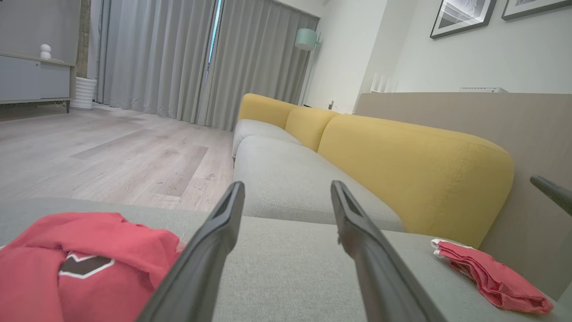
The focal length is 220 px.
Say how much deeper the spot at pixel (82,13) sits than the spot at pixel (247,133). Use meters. My estimate is 0.37 metres.
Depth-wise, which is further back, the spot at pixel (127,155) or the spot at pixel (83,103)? The spot at pixel (83,103), I'd say.
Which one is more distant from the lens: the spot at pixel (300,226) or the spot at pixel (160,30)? The spot at pixel (160,30) lies farther out.
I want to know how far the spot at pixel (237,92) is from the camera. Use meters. Depth: 3.39 metres.
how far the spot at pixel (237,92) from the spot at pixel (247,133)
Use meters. Just about 1.88 metres.
